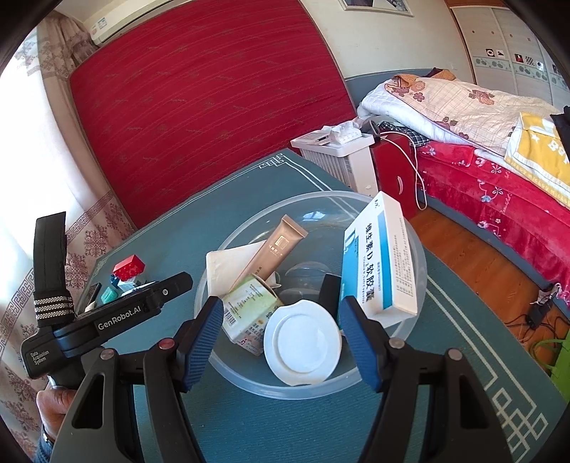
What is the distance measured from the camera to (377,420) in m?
0.041

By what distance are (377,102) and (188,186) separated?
1323 millimetres

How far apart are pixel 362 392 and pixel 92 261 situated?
1.029 metres

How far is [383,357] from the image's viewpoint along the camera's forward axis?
6.5 centimetres

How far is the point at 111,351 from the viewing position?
5.9 cm

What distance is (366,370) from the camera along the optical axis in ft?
0.230

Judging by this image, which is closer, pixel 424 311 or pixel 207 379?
pixel 424 311

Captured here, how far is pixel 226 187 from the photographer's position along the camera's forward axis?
54.3cm

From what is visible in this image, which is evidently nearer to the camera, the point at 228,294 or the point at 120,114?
the point at 228,294

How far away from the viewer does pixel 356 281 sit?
155 millimetres

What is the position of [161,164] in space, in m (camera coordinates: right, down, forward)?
(-0.707, -0.470, 1.102)

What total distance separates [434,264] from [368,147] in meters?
0.822

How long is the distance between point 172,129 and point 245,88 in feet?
1.621

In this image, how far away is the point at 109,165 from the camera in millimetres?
983

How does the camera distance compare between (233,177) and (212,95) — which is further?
(212,95)

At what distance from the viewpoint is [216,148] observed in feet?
3.829

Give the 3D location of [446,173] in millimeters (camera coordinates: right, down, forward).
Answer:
(897, -380, 889)
